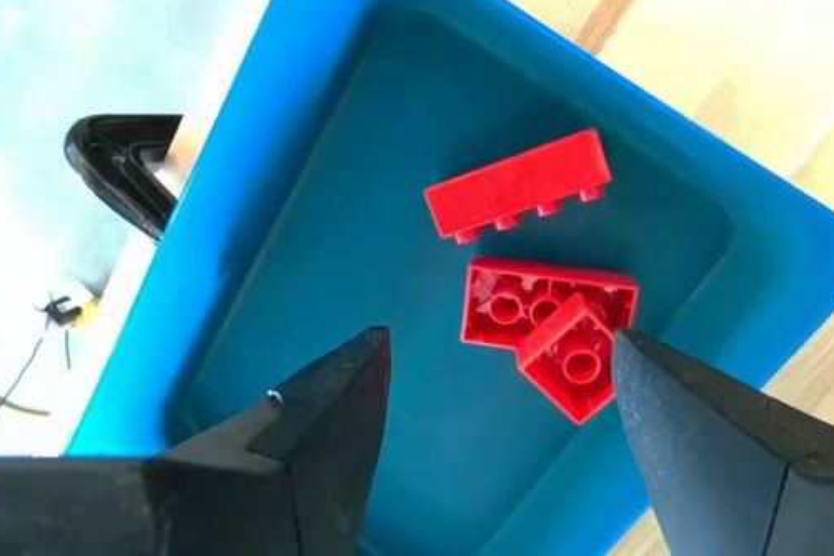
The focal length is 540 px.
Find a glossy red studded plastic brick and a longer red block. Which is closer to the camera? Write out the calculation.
Glossy red studded plastic brick: at (518, 290), depth ≈ 21.0 cm
Longer red block: at (555, 172), depth ≈ 18.8 cm
Depths: 18.8 < 21.0
Closer to the camera: longer red block
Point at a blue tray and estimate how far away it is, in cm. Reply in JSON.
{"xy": [403, 82], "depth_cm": 22.3}
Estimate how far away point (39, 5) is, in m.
1.17
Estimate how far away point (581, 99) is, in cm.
20.7
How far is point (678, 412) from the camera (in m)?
0.08
